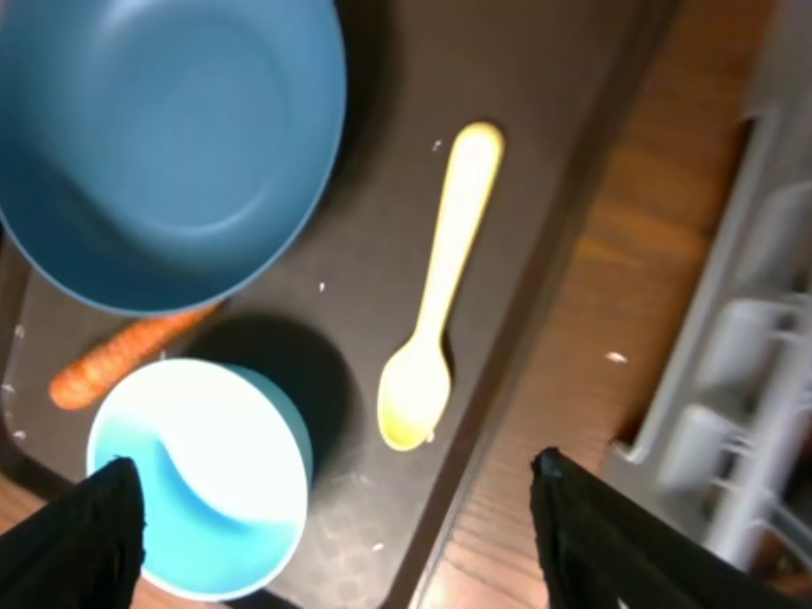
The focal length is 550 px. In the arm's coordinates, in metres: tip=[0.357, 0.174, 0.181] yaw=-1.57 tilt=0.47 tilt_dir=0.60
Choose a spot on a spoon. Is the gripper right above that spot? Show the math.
Spoon: at (416, 379)
Where the gripper would land: (431, 358)
Offset right in the picture ~ -0.007 m
Offset up in the picture ~ -0.010 m
Picture right, in the arm's axes = (cos(yaw), sin(yaw)) = (cos(-1.57), sin(-1.57)) = (0.001, -1.000)
Picture up, in the arm's axes = (-sin(yaw), cos(yaw)) = (1.000, 0.001)
Move = offset right * picture right + offset up * picture up = -0.007 * (0.001, -1.000) + (-0.010) * (1.000, 0.001) = (-0.010, 0.007) m
New position = tip + move = (0.357, 0.174) + (-0.010, 0.007) = (0.347, 0.181) m
Distance to move = sqrt((-0.010)**2 + 0.007**2) = 0.012 m
Lined up (within 0.02 m)? 0.012 < 0.02, so yes
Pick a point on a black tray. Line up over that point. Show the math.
Black tray: at (525, 65)
Where the gripper would land: (431, 358)
Offset right in the picture ~ 0.041 m
Offset up in the picture ~ 0.141 m
Picture right, in the arm's axes = (cos(yaw), sin(yaw)) = (cos(-1.57), sin(-1.57)) = (0.001, -1.000)
Picture up, in the arm's axes = (-sin(yaw), cos(yaw)) = (1.000, 0.001)
Move = offset right * picture right + offset up * picture up = 0.041 * (0.001, -1.000) + 0.141 * (1.000, 0.001) = (0.141, -0.041) m
New position = tip + move = (0.357, 0.174) + (0.141, -0.041) = (0.498, 0.133) m
Distance to move = sqrt(0.141**2 + (-0.041)**2) = 0.147 m
Already lined up (within 0.02 m)? 0.147 >= 0.02, so no
